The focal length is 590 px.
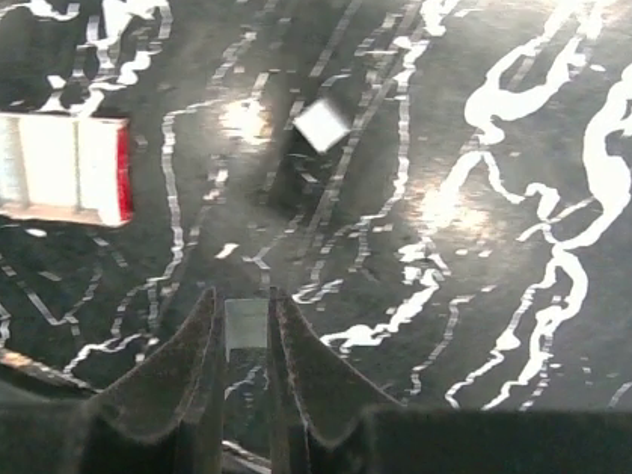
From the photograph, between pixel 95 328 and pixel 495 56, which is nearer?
pixel 495 56

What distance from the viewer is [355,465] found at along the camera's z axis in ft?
0.143

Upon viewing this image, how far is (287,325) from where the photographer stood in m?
0.117

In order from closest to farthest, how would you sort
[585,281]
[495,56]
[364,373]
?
[495,56], [585,281], [364,373]

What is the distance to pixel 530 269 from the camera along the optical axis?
0.226m

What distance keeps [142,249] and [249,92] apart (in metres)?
0.076

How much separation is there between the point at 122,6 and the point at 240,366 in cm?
14.7

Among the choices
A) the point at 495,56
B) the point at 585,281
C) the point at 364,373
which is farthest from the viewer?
the point at 364,373

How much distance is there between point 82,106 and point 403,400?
0.173 m

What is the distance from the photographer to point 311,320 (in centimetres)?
23.8

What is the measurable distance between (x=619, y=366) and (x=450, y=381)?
63 mm

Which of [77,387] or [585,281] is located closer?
[585,281]

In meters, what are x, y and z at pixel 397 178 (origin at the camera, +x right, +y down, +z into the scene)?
(0.028, -0.021, 0.213)

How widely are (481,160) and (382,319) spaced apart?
71mm

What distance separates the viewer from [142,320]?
0.792 ft

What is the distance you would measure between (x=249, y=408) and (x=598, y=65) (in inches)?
7.30

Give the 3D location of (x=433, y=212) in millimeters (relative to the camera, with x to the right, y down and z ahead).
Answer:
(42, -9, 218)

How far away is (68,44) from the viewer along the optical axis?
0.197m

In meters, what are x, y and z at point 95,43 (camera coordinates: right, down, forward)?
(-0.076, -0.067, 0.196)

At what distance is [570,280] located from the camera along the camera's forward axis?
8.92 inches

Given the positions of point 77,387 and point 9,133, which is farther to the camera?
point 77,387

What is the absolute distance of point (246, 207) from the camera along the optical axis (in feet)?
0.721

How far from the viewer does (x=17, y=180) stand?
0.214 meters
